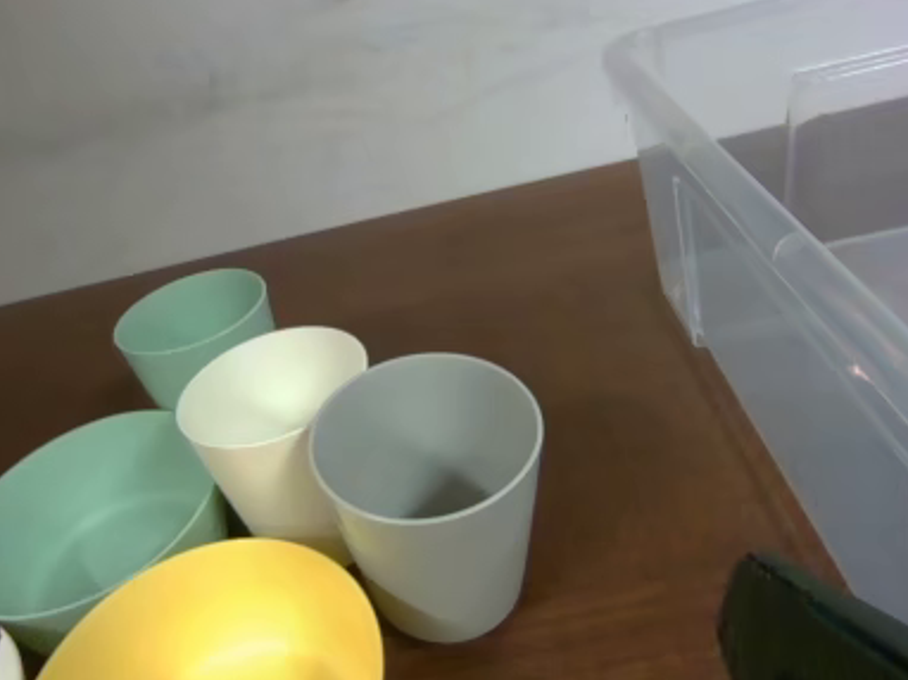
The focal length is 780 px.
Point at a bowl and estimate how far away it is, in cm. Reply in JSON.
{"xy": [222, 657], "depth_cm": 29.0}
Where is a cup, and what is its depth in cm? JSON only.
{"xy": [426, 431], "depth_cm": 29.0}
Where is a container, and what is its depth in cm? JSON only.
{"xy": [875, 117], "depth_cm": 40.7}
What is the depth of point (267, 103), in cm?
58.6
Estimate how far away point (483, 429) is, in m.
0.280
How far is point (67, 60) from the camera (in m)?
0.576
